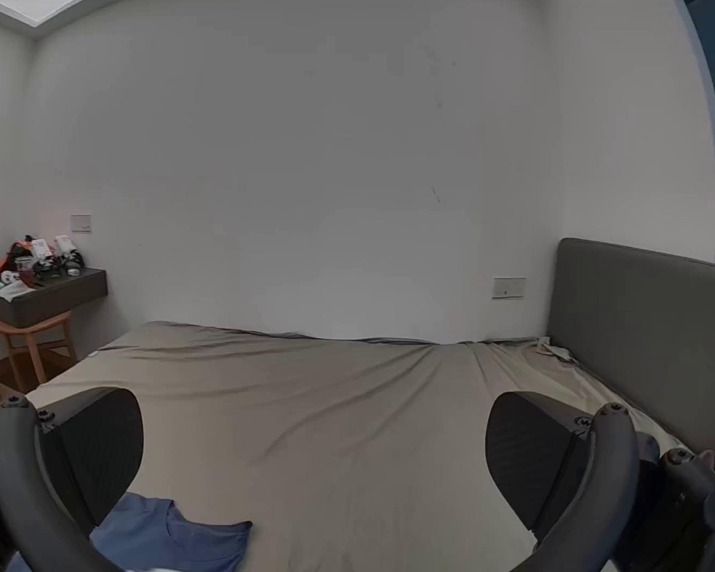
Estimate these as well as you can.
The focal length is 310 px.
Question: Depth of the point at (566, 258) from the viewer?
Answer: around 1.22 metres

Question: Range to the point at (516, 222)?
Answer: around 1.28 metres

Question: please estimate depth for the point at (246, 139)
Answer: around 1.14 metres

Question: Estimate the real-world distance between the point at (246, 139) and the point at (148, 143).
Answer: around 0.51 metres

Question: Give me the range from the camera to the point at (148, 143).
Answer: around 1.11 metres

